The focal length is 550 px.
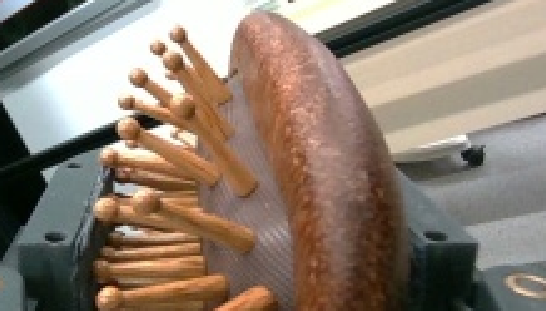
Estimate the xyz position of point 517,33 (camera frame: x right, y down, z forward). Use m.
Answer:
(0.492, -0.250, 1.225)

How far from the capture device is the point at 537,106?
129.4 cm

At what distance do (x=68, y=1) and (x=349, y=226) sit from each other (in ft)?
4.745

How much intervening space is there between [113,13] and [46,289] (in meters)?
1.370

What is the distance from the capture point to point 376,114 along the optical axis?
4.480ft

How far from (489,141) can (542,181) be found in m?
0.322

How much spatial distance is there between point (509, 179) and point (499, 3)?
0.648m

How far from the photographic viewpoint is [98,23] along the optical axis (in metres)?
1.365

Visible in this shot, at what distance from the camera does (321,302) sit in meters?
0.065

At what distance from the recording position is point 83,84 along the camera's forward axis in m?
1.460

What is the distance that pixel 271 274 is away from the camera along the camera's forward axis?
82 mm

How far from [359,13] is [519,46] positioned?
0.371 meters

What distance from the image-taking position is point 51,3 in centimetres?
135.6

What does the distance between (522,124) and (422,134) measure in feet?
2.424

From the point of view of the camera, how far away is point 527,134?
1.870 meters

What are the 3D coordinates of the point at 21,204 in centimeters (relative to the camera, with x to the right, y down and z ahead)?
(-68.5, 13.4, 139.3)

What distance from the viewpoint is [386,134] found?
1386mm

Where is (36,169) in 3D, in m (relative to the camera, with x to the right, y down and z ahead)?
(-0.584, 0.034, 1.270)
